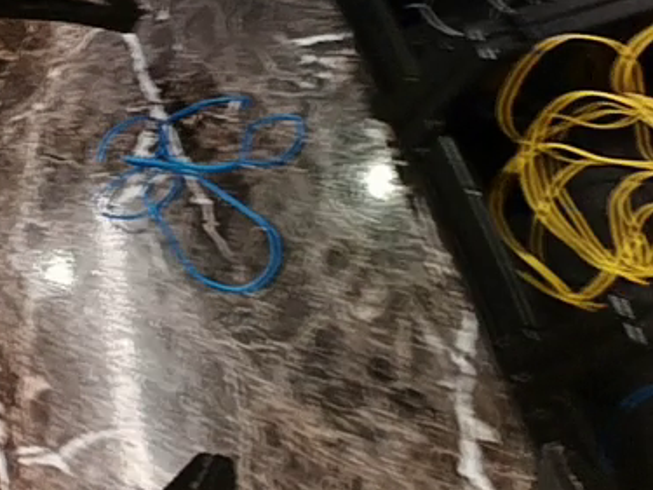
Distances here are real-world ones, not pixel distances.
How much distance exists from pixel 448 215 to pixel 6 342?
24.1cm

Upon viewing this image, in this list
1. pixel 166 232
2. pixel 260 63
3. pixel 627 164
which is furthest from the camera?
pixel 260 63

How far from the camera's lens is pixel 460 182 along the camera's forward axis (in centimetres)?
23.7

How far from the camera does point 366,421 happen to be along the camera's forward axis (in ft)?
0.834

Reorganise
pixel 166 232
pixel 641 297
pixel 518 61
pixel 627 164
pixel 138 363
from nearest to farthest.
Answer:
pixel 641 297 → pixel 518 61 → pixel 627 164 → pixel 138 363 → pixel 166 232

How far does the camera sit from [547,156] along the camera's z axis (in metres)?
0.262

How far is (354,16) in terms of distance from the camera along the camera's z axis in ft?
0.948

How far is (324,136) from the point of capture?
305 mm

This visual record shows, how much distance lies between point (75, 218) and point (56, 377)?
87 mm

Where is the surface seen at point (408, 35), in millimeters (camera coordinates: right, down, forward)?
(45, -116, 315)

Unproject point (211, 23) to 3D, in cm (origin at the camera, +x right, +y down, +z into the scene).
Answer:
(-7.3, -13.4, 34.6)

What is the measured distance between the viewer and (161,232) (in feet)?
0.987

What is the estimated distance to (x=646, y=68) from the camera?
0.836 ft

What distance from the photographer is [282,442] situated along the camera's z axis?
25.7 cm

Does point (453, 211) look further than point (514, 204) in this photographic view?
No

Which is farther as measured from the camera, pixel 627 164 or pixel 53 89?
pixel 53 89

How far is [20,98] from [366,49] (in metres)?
0.234

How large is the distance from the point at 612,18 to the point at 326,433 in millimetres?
215

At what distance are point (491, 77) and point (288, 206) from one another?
4.69 inches

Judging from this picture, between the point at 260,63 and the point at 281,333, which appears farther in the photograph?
the point at 260,63

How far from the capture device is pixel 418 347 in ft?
0.858

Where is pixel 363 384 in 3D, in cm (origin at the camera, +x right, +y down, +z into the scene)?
(1.6, 6.2, 26.0)

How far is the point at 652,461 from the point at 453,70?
190mm
